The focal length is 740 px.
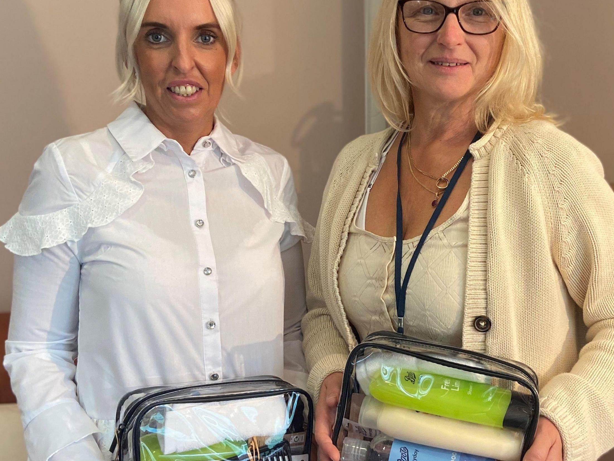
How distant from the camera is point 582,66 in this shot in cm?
199

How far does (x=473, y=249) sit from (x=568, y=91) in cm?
117

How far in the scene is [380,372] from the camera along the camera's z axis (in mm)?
935

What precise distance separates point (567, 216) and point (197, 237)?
1.89 feet

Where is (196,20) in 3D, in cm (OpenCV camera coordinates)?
(-18, -34, 120)

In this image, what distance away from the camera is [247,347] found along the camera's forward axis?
4.04ft

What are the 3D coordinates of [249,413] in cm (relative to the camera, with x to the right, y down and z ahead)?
(-8, 24, 100)

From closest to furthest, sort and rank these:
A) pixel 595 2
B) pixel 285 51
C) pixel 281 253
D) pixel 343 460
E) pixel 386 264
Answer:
pixel 343 460 < pixel 386 264 < pixel 281 253 < pixel 595 2 < pixel 285 51

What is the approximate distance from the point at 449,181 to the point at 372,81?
258 mm

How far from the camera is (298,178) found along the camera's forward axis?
8.49 ft

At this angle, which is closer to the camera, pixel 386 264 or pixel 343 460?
pixel 343 460

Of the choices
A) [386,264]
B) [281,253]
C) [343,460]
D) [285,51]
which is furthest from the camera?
[285,51]

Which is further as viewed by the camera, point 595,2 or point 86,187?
point 595,2

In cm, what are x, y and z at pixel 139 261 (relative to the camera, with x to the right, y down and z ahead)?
(-26, 5, 117)

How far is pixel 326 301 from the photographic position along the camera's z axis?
1.24 metres

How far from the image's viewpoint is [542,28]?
211cm

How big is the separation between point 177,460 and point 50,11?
1.54 meters

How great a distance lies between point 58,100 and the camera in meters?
2.14

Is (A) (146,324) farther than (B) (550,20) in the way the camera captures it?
No

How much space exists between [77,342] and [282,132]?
140cm

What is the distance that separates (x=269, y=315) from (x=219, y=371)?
0.40 feet

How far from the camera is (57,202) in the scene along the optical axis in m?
1.18

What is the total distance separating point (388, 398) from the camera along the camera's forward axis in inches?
36.2
